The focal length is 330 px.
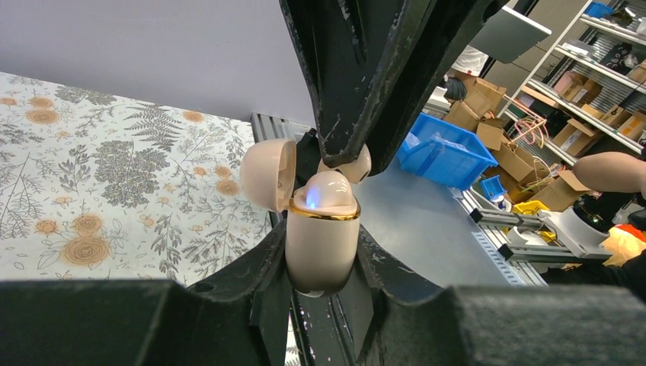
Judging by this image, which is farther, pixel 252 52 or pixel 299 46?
pixel 252 52

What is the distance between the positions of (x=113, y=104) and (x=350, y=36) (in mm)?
640

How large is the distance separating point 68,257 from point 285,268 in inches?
14.86

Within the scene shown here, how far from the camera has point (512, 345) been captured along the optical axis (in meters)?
0.030

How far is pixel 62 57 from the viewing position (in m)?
0.590

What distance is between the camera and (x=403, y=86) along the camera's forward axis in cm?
12.5

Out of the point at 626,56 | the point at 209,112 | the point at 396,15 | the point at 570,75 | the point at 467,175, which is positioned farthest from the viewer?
the point at 570,75

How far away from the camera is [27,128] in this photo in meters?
0.479

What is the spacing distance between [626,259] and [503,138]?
2.790 metres

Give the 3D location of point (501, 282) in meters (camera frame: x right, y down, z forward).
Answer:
(0.352, 0.191, 0.646)

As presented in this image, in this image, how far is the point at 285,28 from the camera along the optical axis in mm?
678

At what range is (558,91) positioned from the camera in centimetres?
369.7

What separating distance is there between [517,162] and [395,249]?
127.85 inches

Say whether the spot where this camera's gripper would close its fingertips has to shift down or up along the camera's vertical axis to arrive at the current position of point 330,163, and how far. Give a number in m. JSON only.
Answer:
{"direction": "up", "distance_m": 0.027}

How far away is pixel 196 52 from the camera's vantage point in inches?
25.88

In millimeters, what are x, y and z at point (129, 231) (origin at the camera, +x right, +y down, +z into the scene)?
(-250, 58, 417)

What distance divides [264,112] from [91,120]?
13.93 inches

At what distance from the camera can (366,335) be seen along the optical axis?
2.93 inches

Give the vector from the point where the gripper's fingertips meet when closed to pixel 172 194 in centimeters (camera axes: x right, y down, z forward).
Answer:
(-22.6, -0.6, 34.1)

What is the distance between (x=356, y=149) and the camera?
0.114m

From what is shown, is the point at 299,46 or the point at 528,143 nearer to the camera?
the point at 299,46

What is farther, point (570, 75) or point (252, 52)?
point (570, 75)

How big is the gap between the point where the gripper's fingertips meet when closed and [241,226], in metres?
0.371

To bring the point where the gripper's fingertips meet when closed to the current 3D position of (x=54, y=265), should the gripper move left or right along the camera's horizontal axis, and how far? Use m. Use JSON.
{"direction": "left", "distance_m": 0.290}

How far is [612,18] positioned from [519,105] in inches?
42.11

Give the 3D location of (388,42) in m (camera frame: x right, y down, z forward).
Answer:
(0.021, -0.046, 0.105)

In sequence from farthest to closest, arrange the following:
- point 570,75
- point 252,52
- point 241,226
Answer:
point 570,75 → point 252,52 → point 241,226
